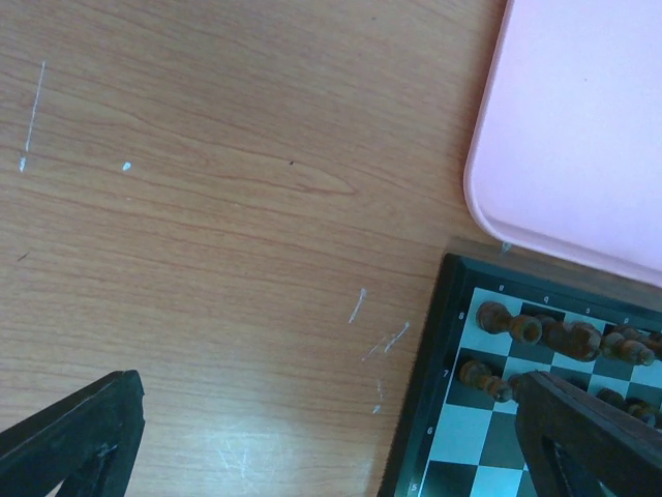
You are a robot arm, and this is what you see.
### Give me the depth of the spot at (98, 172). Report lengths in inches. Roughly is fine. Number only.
7

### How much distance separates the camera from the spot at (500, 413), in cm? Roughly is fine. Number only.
22

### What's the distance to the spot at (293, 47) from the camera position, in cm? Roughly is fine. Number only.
19

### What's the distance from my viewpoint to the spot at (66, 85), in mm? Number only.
169

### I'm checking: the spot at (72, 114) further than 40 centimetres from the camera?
no

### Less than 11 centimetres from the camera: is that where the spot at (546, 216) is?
no

